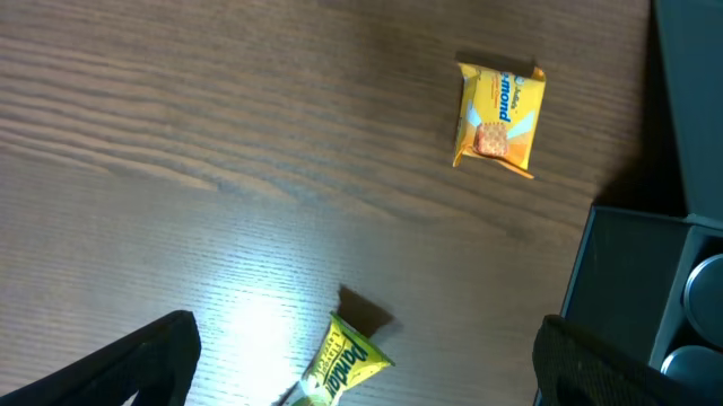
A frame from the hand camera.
the yellow biscuit packet @ x=501, y=94 vertical alignment error from the gripper's centerline, hand camera - up: 31 mm
L/R of the yellow biscuit packet @ x=501, y=94 w.r.t. gripper - right
TCP approach offset of the yellow biscuit packet @ x=501, y=94 - 180 mm
forward gap from the fingertips along the tool axis to the green packet @ x=350, y=359 - 106 mm
up/down move to align with the green packet @ x=350, y=359 (tool frame) - down: 132 mm
